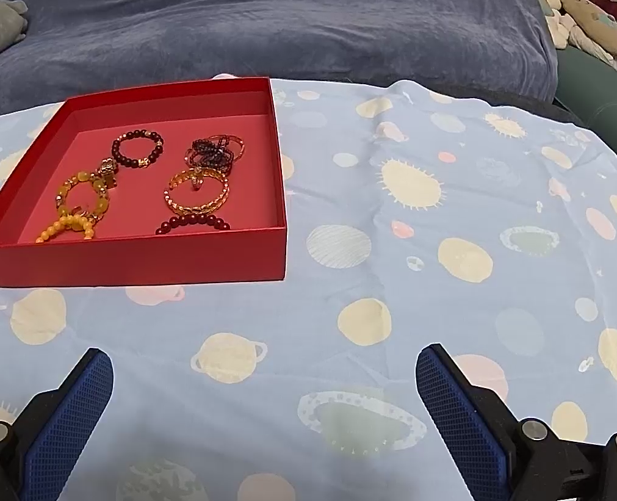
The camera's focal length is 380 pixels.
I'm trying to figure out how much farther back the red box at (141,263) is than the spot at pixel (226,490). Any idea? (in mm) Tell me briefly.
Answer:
by 63 millimetres
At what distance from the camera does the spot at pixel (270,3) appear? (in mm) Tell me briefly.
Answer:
Somewhere near 965 millimetres.
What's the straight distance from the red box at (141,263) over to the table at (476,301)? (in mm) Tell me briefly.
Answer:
Approximately 234 millimetres.
